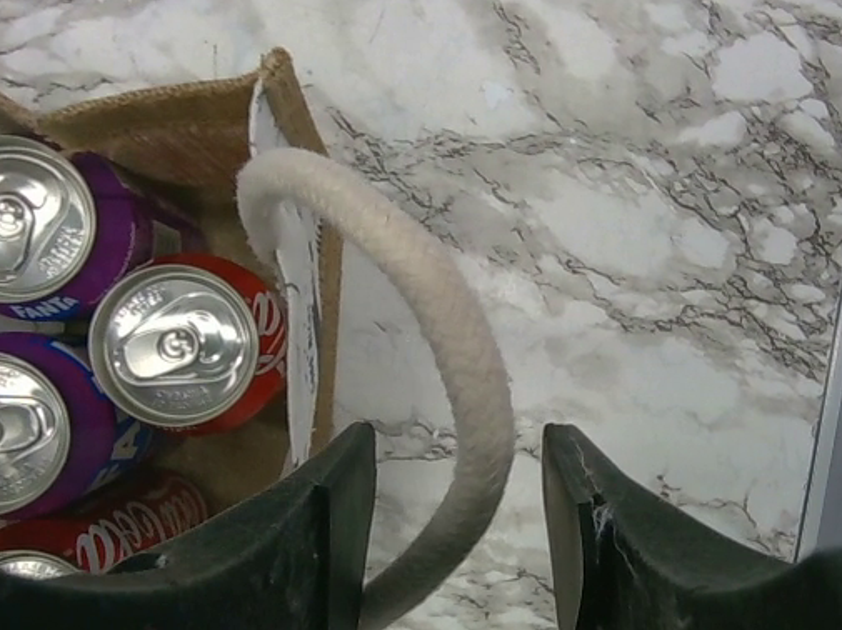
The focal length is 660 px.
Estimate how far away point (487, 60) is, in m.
0.343
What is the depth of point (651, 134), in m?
0.355
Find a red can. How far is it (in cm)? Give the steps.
Location: (189, 334)
Edge pixels: (187, 254), (187, 432)
Apparent size = 432 - 254 = 178 px
Actual size ≈ 6.0 cm
Depth = focal length * actual size / apparent size = 660 * 6.0 / 178 = 22.2 cm
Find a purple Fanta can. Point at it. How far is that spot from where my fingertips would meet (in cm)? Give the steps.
Where the fingertips would meet: at (459, 433), depth ≈ 14.9 cm
Purple Fanta can: at (40, 437), depth ≈ 21.2 cm
Ahead = object depth - fingertip depth = 21.2 - 14.9 = 6.3 cm
Right of the fingertips ≈ -14.0 cm
Down from the fingertips ≈ 0.9 cm
Straight-line distance = sqrt(ahead^2 + right^2 + down^2) = sqrt(6.3^2 + (-14.0)^2 + 0.9^2) = 15.4 cm
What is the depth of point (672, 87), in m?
0.356
